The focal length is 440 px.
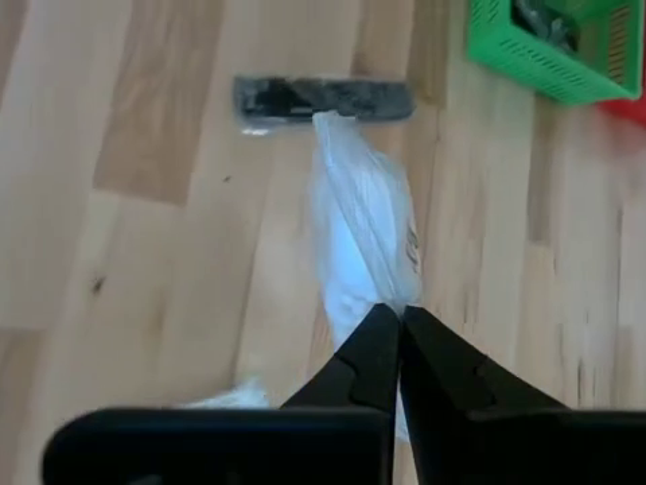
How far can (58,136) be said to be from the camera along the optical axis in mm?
229

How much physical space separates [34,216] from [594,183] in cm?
43.4

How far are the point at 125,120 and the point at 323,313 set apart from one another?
6.17 inches

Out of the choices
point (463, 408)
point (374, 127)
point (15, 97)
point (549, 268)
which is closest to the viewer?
point (463, 408)

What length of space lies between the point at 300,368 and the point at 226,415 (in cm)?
24.1

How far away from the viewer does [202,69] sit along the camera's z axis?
0.853ft

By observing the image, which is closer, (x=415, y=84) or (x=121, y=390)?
(x=121, y=390)

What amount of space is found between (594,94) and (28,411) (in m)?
0.441

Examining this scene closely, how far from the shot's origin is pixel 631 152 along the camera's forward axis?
0.421 metres

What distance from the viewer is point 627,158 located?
41.7 centimetres

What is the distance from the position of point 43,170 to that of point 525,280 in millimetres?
336

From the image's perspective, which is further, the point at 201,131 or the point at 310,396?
the point at 201,131

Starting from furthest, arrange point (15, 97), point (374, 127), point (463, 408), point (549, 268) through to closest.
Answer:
point (549, 268), point (374, 127), point (15, 97), point (463, 408)

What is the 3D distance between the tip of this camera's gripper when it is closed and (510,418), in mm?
62

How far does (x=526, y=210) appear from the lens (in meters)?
0.356

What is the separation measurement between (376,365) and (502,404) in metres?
0.021

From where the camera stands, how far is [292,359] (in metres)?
0.268

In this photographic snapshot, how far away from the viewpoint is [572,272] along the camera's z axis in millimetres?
372

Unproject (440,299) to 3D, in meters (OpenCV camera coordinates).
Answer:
(0.086, 0.042, 0.314)

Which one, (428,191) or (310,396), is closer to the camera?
(310,396)

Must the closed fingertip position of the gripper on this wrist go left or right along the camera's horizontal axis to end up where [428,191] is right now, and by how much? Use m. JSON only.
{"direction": "right", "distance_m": 0.059}

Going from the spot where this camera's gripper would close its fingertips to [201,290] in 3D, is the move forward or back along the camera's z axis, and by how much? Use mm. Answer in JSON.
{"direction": "forward", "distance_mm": 142}

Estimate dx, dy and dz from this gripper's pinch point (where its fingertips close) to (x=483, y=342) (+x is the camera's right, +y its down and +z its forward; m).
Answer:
(0.105, 0.058, 0.219)

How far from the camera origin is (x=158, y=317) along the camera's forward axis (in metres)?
0.241

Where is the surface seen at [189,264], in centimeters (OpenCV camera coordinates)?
(-7.4, 1.2, 24.9)

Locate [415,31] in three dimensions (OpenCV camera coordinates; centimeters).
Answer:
(7.0, -15.9, 32.4)

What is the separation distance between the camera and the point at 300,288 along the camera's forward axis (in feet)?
0.896
